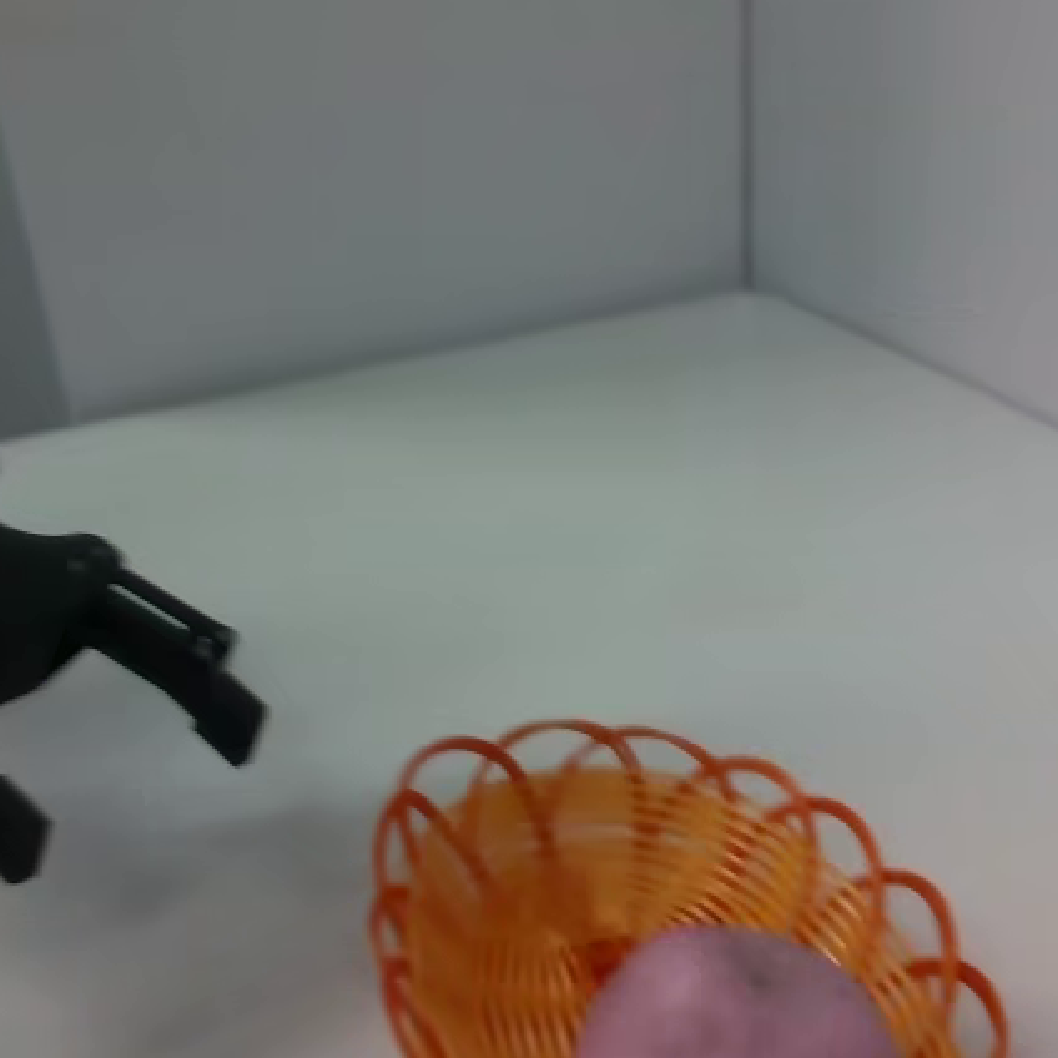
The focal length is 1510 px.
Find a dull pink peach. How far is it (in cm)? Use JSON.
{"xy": [742, 1044], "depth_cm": 28.7}
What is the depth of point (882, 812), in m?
0.439
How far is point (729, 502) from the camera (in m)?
0.634
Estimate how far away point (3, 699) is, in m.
0.384
